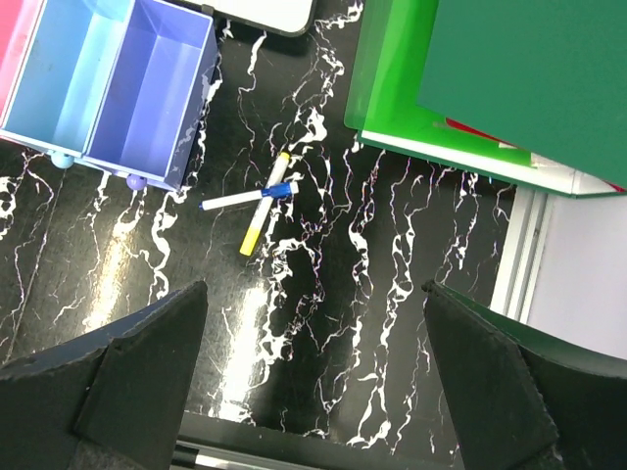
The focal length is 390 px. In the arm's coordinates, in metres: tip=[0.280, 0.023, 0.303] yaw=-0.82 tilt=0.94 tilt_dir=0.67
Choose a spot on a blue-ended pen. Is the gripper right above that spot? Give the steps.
Blue-ended pen: at (284, 190)
Where the gripper would land: (288, 272)
Gap right in the picture ~ -0.005 m
Gap up in the picture ~ 0.088 m
Picture right, in the arm's axes = (cos(yaw), sin(yaw)) = (cos(-0.82), sin(-0.82)) = (0.682, -0.731)
Picture up, in the arm's axes = (-sin(yaw), cos(yaw)) = (0.731, 0.682)
Move = gap right * picture right + gap up * picture up = -0.005 * (0.682, -0.731) + 0.088 * (0.731, 0.682) = (0.061, 0.064) m
Goal = tip + move = (0.280, 0.023) + (0.061, 0.064) = (0.341, 0.087) m
Distance to move = sqrt(0.061**2 + 0.064**2) = 0.088 m
Lined up (within 0.02 m)? 0.088 >= 0.02, so no
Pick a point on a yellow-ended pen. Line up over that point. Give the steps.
Yellow-ended pen: at (281, 162)
Where the gripper would land: (288, 272)
Gap right in the picture ~ -0.009 m
Gap up in the picture ~ 0.124 m
Picture right, in the arm's axes = (cos(yaw), sin(yaw)) = (cos(-0.82), sin(-0.82)) = (0.682, -0.731)
Picture up, in the arm's axes = (-sin(yaw), cos(yaw)) = (0.731, 0.682)
Move = gap right * picture right + gap up * picture up = -0.009 * (0.682, -0.731) + 0.124 * (0.731, 0.682) = (0.085, 0.091) m
Goal = tip + move = (0.280, 0.023) + (0.085, 0.091) = (0.365, 0.114) m
Distance to move = sqrt(0.085**2 + 0.091**2) = 0.125 m
Already lined up (within 0.02 m)? 0.125 >= 0.02, so no
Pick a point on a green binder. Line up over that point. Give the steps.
Green binder: at (530, 72)
Where the gripper would land: (288, 272)
Gap right in the picture ~ 0.223 m
Gap up in the picture ~ 0.187 m
Picture right, in the arm's axes = (cos(yaw), sin(yaw)) = (cos(-0.82), sin(-0.82)) = (0.682, -0.731)
Picture up, in the arm's axes = (-sin(yaw), cos(yaw)) = (0.731, 0.682)
Move = gap right * picture right + gap up * picture up = 0.223 * (0.682, -0.731) + 0.187 * (0.731, 0.682) = (0.289, -0.035) m
Goal = tip + move = (0.280, 0.023) + (0.289, -0.035) = (0.569, -0.012) m
Distance to move = sqrt(0.289**2 + (-0.035)**2) = 0.291 m
Already lined up (within 0.02 m)? 0.291 >= 0.02, so no
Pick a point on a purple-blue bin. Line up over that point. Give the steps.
Purple-blue bin: at (153, 103)
Where the gripper would land: (288, 272)
Gap right in the picture ~ -0.151 m
Gap up in the picture ~ 0.189 m
Picture right, in the arm's axes = (cos(yaw), sin(yaw)) = (cos(-0.82), sin(-0.82)) = (0.682, -0.731)
Picture up, in the arm's axes = (-sin(yaw), cos(yaw)) = (0.731, 0.682)
Move = gap right * picture right + gap up * picture up = -0.151 * (0.682, -0.731) + 0.189 * (0.731, 0.682) = (0.035, 0.239) m
Goal = tip + move = (0.280, 0.023) + (0.035, 0.239) = (0.315, 0.262) m
Distance to move = sqrt(0.035**2 + 0.239**2) = 0.242 m
Already lined up (within 0.02 m)? 0.242 >= 0.02, so no
